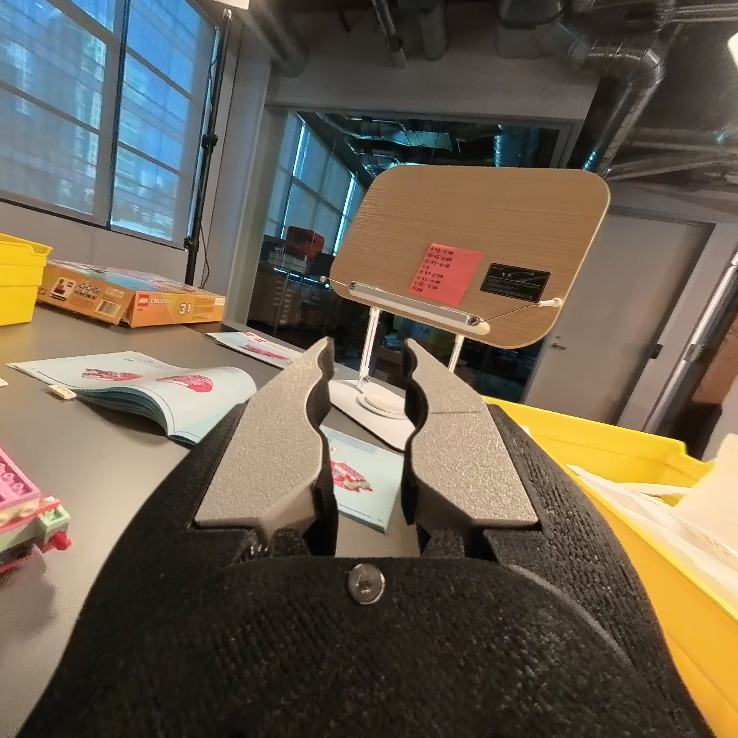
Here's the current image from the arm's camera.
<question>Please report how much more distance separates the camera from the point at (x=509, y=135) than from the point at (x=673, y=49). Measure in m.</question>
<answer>1.11</answer>
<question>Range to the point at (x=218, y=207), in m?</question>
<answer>3.37</answer>
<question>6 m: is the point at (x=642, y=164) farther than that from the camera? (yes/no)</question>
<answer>No.</answer>
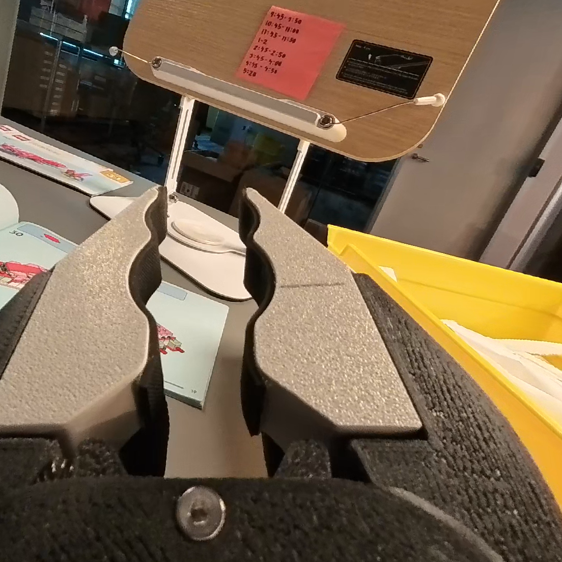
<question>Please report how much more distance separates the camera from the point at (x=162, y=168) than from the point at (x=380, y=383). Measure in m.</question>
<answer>3.69</answer>
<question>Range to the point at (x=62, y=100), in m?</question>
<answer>3.41</answer>
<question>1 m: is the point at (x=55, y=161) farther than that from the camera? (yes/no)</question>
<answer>No.</answer>
